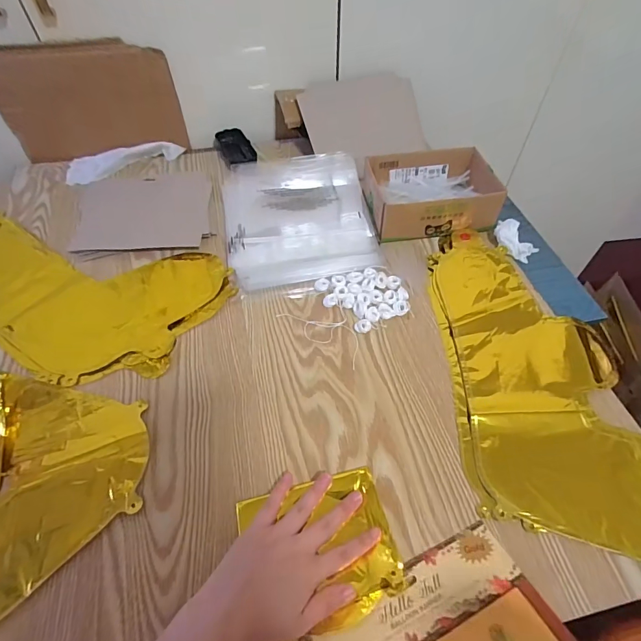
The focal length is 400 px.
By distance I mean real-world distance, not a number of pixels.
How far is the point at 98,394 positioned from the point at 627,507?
0.564m

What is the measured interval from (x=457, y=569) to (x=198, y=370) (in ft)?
1.104

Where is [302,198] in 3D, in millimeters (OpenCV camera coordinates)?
(-29, -202, 658)

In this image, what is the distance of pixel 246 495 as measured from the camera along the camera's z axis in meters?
0.392

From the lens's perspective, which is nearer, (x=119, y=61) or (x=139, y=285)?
(x=139, y=285)

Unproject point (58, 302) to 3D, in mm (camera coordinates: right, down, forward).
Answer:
(-358, -25, 544)

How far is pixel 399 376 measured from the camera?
47.3 cm

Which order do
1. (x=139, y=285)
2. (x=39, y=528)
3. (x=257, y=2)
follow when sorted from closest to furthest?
(x=39, y=528), (x=139, y=285), (x=257, y=2)

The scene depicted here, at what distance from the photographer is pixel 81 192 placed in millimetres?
682

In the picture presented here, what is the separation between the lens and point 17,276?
0.567 meters

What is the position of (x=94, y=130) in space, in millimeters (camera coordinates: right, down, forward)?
(-456, -384, 804)

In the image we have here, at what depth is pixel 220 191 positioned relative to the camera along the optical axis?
2.218 ft

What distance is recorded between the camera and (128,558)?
0.362m

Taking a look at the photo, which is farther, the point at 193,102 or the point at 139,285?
the point at 193,102

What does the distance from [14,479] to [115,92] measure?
0.739 meters

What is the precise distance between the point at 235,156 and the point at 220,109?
93mm

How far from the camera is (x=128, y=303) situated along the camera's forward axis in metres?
0.538

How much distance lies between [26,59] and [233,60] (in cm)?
34.0

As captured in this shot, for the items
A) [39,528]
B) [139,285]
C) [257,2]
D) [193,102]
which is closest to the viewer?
[39,528]

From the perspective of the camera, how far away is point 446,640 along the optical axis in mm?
311

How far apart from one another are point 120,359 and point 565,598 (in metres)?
0.512

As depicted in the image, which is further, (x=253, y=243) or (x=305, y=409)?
(x=253, y=243)

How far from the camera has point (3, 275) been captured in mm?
565
